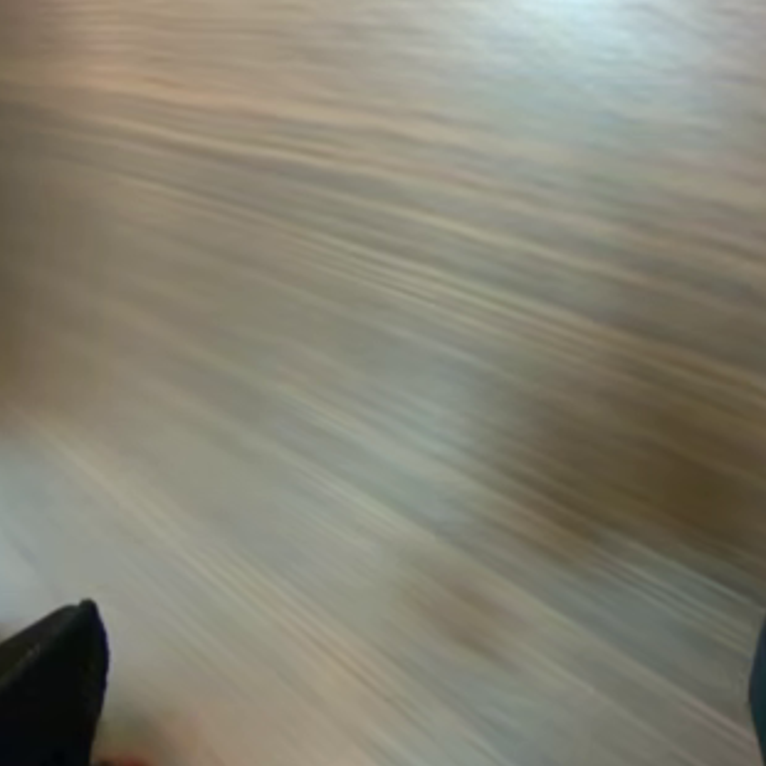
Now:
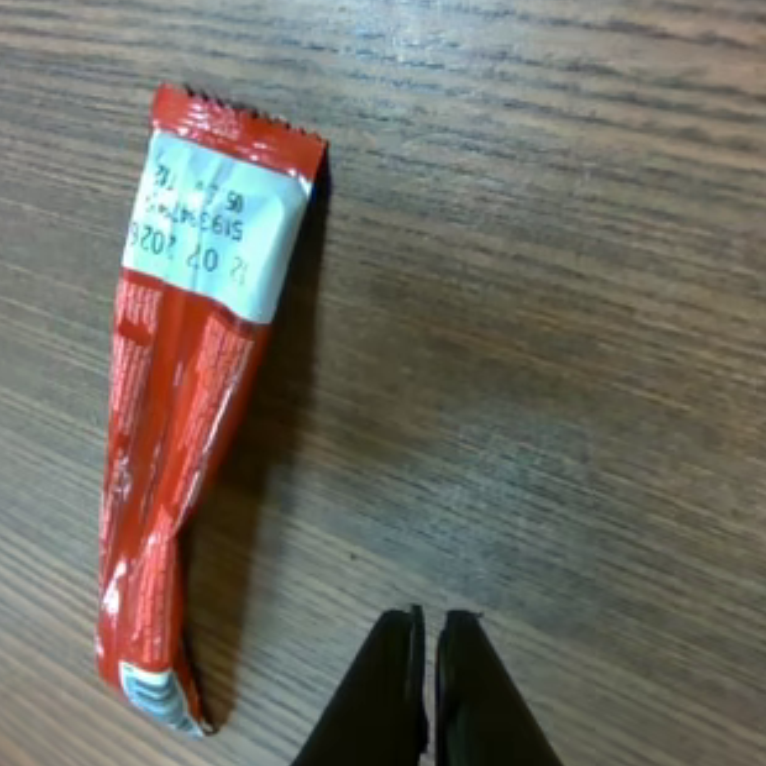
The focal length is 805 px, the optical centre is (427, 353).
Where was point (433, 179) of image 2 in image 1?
[649, 301]
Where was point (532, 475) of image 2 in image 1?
[722, 565]
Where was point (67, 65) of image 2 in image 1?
[342, 181]
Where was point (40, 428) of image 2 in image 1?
[285, 469]
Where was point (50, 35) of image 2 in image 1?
[330, 157]
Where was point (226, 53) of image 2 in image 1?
[475, 181]
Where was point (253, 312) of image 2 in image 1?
moved
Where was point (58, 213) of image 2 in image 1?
[320, 296]
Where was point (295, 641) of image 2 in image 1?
[490, 682]
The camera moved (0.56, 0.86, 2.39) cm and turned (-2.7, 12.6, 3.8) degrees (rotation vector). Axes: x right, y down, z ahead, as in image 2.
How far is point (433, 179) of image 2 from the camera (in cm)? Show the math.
Match in image 1: (649, 301)
Lens distortion: small
Corrected for the turn = (649, 301) rotated by (2.7, -12.6, -3.8) degrees = (462, 257)
Parallax in y = 257 − 179 = 78 px
Pixels from centre = 257 − 353 = -96 px
Depth = (focal length × move down − pixels from centre × move ahead) / parallax = (805 × 0.86 − (-96) × 2.39) / 78 = (692.3 − (-229.44)) / 78 = 921.74 / 78 = 11.8 cm
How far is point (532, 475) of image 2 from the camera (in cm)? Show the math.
Match in image 1: (722, 565)
Lens distortion: small
Corrected for the turn = (722, 565) rotated by (2.7, -12.6, -3.8) degrees = (543, 502)
Parallax in y = 502 − 475 = 27 px
Pixels from centre = 502 − 353 = 149 px
Depth = (focal length × move down − pixels from centre × move ahead) / parallax = (805 × 0.86 − 149 × 2.39) / 27 = (692.3 − 356.11) / 27 = 336.19 / 27 = 12.5 cm
